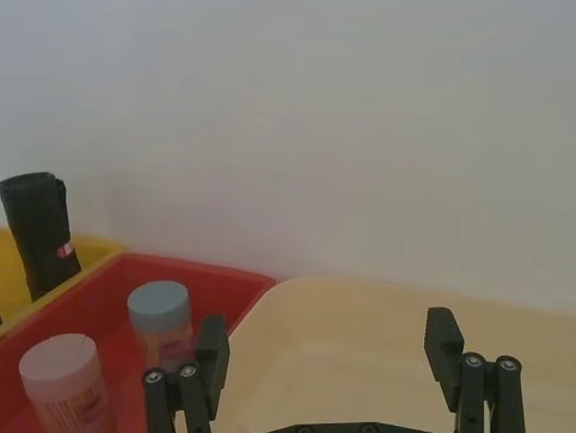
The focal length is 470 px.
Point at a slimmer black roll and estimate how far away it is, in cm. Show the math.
Pixel: (34, 196)
Endpoints: (27, 174), (60, 283)
Apparent size = √((60 - 27)² + (283 - 174)²) = 114 px
Real size ≈ 10.5 cm
Depth = focal length × real size / apparent size = 470 × 10.5 / 114 = 43.3 cm
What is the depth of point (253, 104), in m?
0.409
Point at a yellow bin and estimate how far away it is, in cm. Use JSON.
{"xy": [1, 267], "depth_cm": 51.0}
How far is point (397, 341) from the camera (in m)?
0.432
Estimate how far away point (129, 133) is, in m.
0.463
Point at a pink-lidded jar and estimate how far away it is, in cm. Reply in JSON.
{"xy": [60, 370], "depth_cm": 31.5}
